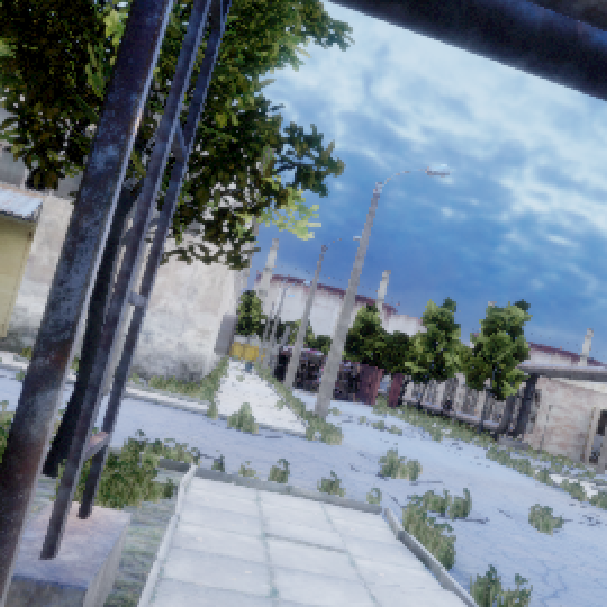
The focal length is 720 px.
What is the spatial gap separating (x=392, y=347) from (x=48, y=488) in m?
58.0

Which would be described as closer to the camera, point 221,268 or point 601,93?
point 601,93

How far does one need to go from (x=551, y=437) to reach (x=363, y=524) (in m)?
39.1

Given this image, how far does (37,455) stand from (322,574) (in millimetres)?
6101

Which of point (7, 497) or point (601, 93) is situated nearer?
point (7, 497)

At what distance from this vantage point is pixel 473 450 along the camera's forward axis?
1287 inches

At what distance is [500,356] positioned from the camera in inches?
1713

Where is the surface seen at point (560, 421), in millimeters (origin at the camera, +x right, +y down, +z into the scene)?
(17251, 7917, 45637)

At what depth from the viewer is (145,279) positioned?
539 cm

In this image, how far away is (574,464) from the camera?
4220 cm

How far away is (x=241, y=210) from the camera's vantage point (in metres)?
9.76

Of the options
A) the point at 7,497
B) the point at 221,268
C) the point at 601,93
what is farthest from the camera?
the point at 221,268

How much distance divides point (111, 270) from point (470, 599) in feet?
18.8

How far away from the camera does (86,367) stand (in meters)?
9.16

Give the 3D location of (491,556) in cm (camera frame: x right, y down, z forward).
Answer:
(275, 368, 998)

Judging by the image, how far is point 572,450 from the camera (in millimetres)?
45589

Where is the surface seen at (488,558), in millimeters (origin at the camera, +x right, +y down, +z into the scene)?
(2671, 3646, 9797)

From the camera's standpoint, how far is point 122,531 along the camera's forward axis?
5.22 metres

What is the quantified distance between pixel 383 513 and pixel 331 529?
2232mm

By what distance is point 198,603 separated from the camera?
5737 mm

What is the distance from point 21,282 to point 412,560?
66.2 ft

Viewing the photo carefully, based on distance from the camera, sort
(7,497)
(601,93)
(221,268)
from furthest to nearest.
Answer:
1. (221,268)
2. (601,93)
3. (7,497)

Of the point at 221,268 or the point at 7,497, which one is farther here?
the point at 221,268
